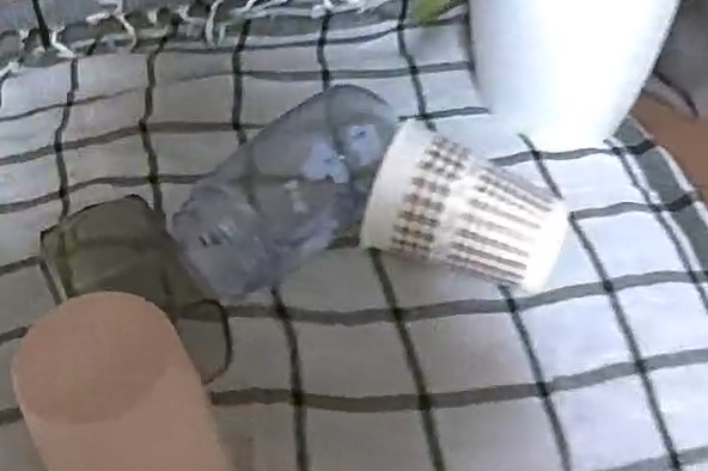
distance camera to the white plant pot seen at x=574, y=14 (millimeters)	354
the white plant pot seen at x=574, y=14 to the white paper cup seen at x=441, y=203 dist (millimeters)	143
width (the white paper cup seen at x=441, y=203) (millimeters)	54
